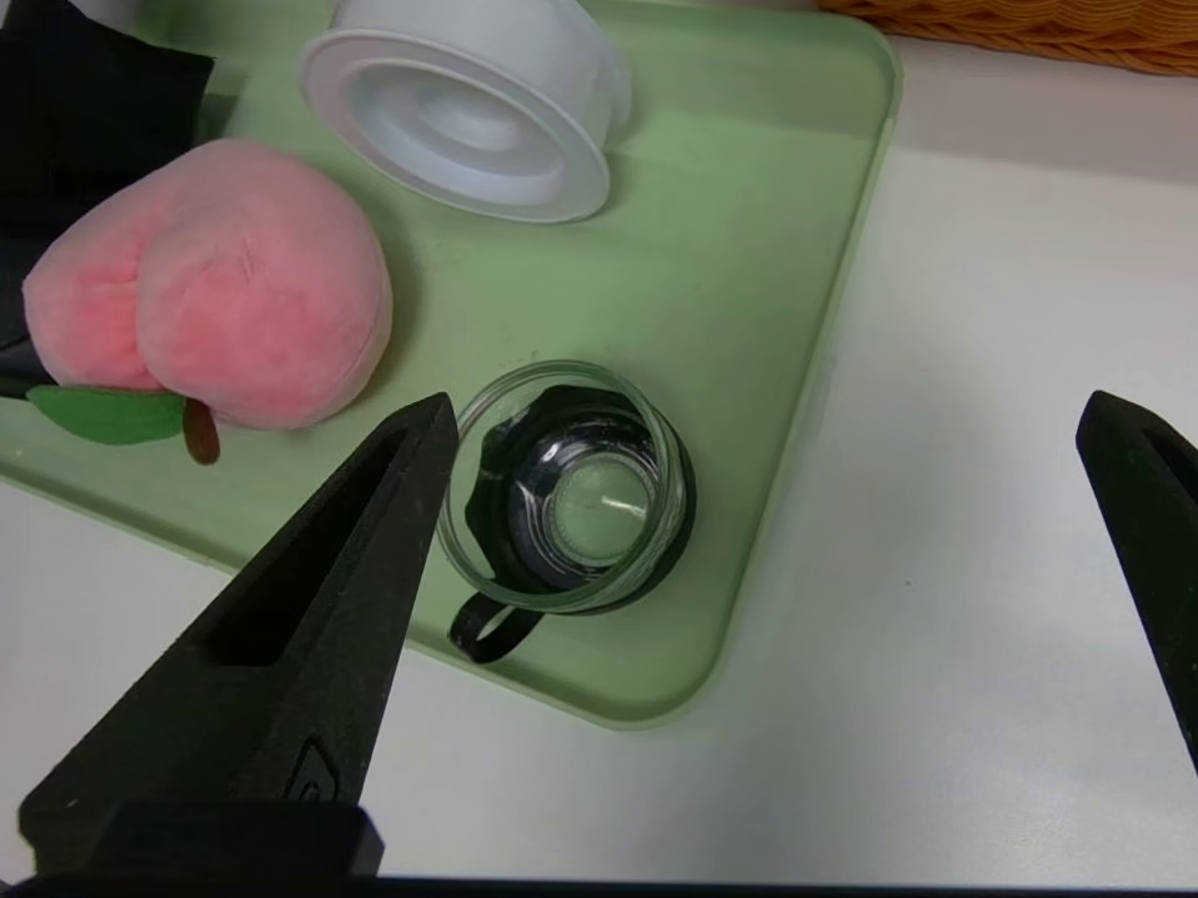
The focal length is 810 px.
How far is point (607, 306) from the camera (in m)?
0.308
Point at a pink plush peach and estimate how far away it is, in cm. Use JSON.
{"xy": [207, 294], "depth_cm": 25.1}
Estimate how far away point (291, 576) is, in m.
0.084
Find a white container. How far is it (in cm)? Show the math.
Location: (469, 88)
Edge pixels: (314, 110), (630, 110)
Size in pixels = 630 - 314 = 316 px
Real size: about 10.8 cm
Distance from the camera = focal length * real size / size in pixels = 810 * 10.8 / 316 = 27.7 cm
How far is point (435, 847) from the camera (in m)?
0.276
